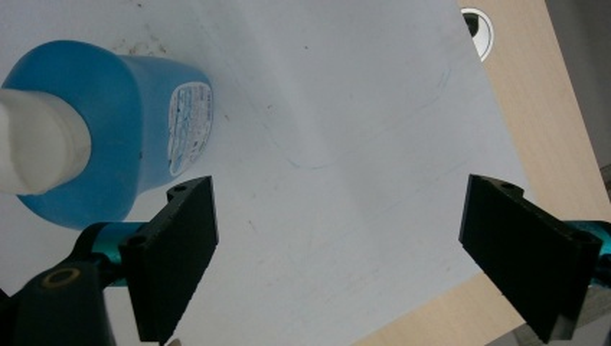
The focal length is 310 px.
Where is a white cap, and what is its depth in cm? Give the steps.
Position in the image: (45, 140)
Opposite edges: (45, 94), (45, 191)
Apparent size = 191 - 94 = 97 px
True size ≈ 3.2 cm
Depth = focal length * true size / apparent size = 310 * 3.2 / 97 = 10.2 cm
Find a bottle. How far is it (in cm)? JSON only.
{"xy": [107, 113], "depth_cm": 12.0}
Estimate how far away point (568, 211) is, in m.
0.35
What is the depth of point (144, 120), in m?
0.14
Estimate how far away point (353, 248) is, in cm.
32.7
